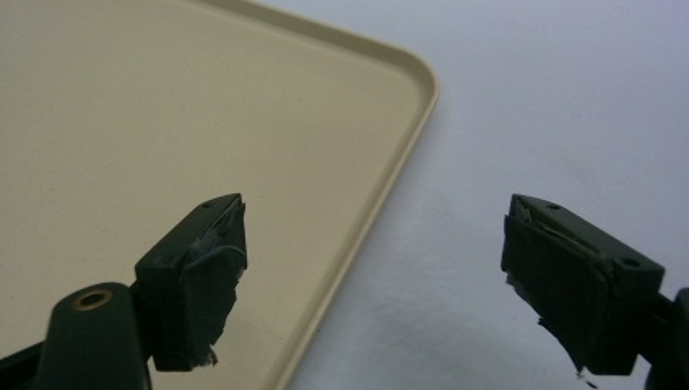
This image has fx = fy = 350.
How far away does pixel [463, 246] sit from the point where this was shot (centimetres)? 16.8 centimetres.
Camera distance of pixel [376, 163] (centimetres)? 18.9 centimetres.
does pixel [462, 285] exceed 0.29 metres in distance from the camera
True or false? False.
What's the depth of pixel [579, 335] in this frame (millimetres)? 70 millimetres.
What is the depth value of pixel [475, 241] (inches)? 6.7 inches.
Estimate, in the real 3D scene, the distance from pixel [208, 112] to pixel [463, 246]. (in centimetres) 15.8 centimetres.
